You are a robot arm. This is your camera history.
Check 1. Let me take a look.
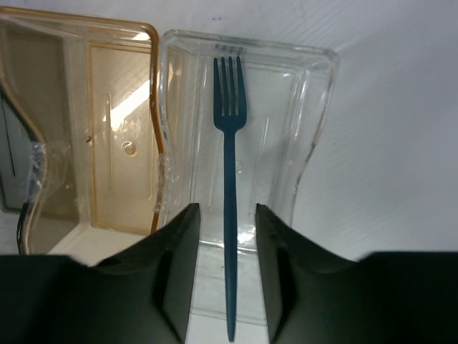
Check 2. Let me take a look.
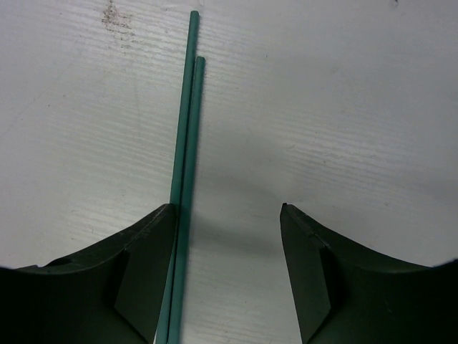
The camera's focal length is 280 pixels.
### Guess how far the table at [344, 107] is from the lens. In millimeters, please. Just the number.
147

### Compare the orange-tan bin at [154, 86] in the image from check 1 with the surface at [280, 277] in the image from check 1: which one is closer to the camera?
surface at [280, 277] in the image from check 1

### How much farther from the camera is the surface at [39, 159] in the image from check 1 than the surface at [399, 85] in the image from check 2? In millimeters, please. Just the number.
28

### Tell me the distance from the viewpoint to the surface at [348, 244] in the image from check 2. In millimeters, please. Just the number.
88

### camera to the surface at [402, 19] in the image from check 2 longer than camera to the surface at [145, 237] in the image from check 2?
yes

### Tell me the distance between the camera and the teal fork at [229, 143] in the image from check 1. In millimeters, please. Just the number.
188

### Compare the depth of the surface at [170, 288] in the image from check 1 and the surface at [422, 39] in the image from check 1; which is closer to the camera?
surface at [170, 288] in the image from check 1

